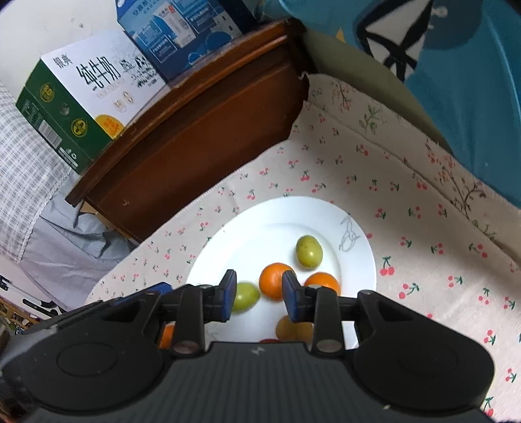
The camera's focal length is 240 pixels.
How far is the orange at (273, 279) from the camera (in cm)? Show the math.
Physical size: about 3.3 cm
Edges: (267, 297), (279, 262)
Size in pixels = sqrt((279 - 267)^2 + (297 - 262)^2) = 37 px
Distance = focal length * physical size / size in pixels = 240 * 3.3 / 37 = 21.4 cm
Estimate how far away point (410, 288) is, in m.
0.157
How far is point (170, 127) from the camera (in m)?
0.321
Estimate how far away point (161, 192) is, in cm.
40.0
